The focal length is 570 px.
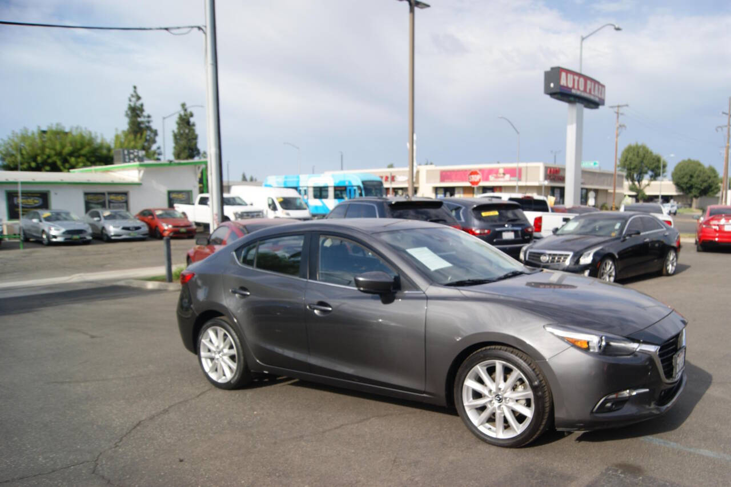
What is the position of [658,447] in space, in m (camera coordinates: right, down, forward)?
(2.01, 1.40, 3.93)

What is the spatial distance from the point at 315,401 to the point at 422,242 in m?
1.72

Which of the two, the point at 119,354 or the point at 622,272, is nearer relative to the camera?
the point at 119,354

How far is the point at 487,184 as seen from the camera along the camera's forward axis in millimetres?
63906

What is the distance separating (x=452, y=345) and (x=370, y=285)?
748mm

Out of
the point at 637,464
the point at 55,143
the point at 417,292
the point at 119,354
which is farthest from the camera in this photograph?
the point at 55,143

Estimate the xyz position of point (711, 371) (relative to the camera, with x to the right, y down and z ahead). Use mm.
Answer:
(3398, 1254, 5625)

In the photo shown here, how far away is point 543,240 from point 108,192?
29.1m

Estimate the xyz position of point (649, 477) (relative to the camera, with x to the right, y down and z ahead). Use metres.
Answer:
(1.75, 1.44, 3.53)

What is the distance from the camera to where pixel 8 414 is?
16.5ft

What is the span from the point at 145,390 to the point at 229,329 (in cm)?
106

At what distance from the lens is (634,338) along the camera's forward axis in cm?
381

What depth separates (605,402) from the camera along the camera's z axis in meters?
3.71

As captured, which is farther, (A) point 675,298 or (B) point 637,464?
(A) point 675,298

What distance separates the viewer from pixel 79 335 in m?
8.18

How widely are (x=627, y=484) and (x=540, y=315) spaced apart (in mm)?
1133

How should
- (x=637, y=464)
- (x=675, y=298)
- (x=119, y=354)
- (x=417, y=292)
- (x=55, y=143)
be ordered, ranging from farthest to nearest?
(x=55, y=143), (x=675, y=298), (x=119, y=354), (x=417, y=292), (x=637, y=464)

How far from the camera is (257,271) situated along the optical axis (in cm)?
542

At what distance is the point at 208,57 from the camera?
14.6 meters

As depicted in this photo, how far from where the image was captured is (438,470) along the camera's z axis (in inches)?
146

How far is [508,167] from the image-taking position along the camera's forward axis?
6166 centimetres

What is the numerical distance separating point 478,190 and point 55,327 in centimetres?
6028

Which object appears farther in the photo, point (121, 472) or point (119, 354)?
point (119, 354)
